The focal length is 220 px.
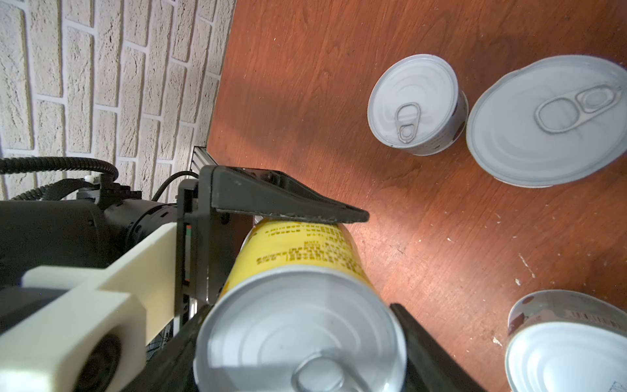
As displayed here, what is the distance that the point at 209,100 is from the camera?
0.667 meters

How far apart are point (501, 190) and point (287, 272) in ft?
0.742

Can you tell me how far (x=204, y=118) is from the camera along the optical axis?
0.684 m

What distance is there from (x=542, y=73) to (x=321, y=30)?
0.291 meters

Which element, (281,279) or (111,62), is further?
(111,62)

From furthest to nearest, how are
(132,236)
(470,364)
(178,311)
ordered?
(470,364)
(132,236)
(178,311)

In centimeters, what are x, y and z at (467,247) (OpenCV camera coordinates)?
(16.3, 5.2, 21.4)

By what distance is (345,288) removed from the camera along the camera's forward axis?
0.230 ft

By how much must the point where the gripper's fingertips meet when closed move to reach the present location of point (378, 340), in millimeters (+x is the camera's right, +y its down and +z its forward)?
(27, -4, -22)

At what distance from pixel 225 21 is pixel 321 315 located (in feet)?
2.437

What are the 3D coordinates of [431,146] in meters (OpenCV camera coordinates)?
(0.122, -0.039, 0.204)

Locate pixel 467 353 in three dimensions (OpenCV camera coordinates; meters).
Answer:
(0.163, 0.148, 0.213)

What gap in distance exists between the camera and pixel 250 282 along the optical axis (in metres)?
0.066

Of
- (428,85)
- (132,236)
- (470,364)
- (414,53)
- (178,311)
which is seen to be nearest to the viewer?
(178,311)

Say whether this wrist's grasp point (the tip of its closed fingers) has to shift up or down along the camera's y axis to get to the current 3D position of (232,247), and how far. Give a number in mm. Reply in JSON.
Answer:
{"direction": "up", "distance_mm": 20}

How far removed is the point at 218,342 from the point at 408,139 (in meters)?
0.197

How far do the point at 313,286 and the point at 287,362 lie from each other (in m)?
0.024

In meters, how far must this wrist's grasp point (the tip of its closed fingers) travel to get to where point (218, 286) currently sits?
0.052

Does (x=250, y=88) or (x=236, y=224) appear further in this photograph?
(x=250, y=88)

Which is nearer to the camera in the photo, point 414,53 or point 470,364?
point 470,364

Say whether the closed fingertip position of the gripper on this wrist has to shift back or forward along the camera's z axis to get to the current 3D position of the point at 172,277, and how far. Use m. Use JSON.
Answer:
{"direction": "forward", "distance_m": 0.026}

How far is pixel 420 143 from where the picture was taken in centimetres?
18.9

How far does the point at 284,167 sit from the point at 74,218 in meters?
0.297

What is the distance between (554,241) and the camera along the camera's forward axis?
0.175 metres

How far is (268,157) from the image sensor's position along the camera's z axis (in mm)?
437

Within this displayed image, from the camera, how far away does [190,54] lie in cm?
58.6

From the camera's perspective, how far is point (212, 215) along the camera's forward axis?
116 mm
